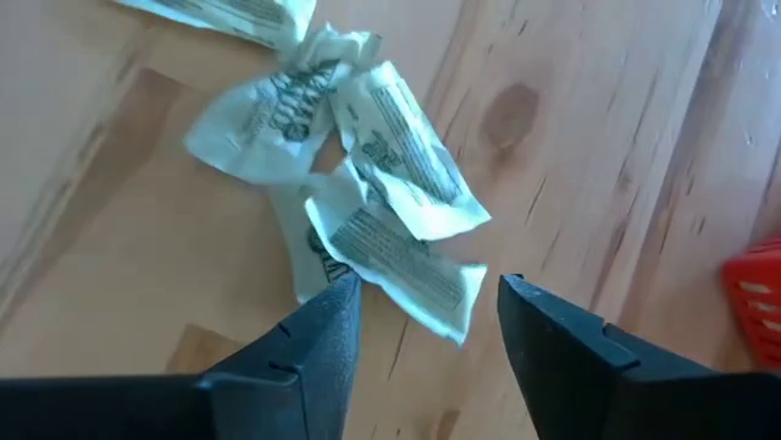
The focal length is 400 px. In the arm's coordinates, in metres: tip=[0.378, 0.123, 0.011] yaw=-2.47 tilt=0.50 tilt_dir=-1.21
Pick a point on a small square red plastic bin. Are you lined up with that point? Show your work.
Small square red plastic bin: at (752, 269)
Going straight down, the gripper lands at: (429, 287)
Offset right in the image ≈ 0.117 m
Offset up in the image ≈ 0.006 m
Image right, in the arm's axes = (cos(yaw), sin(yaw)) = (cos(-2.47), sin(-2.47)) = (-0.783, -0.622)
Image up, in the arm's axes = (-sin(yaw), cos(yaw)) = (0.622, -0.783)
Move = offset right × image right + offset up × image up = 0.117 × (-0.783, -0.622) + 0.006 × (0.622, -0.783) = (-0.088, -0.077) m
Goal = tip + move = (0.378, 0.123) + (-0.088, -0.077) = (0.290, 0.046) m
Distance to move = √((-0.088)² + (-0.077)²) = 0.117 m
Lined up (within 0.02 m)? 0.117 ≥ 0.02, so no
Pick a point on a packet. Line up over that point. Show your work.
Packet: at (399, 154)
Going straight down, the gripper lands at: (429, 287)
Offset right in the image ≈ -0.008 m
Offset up in the image ≈ 0.041 m
Image right, in the arm's axes = (cos(yaw), sin(yaw)) = (cos(-2.47), sin(-2.47)) = (-0.783, -0.622)
Image up, in the arm's axes = (-sin(yaw), cos(yaw)) = (0.622, -0.783)
Move = offset right × image right + offset up × image up = -0.008 × (-0.783, -0.622) + 0.041 × (0.622, -0.783) = (0.032, -0.027) m
Goal = tip + move = (0.378, 0.123) + (0.032, -0.027) = (0.410, 0.096) m
Distance to move = √(0.032² + (-0.027)²) = 0.042 m
Already lined up (within 0.02 m)? 0.042 ≥ 0.02, so no
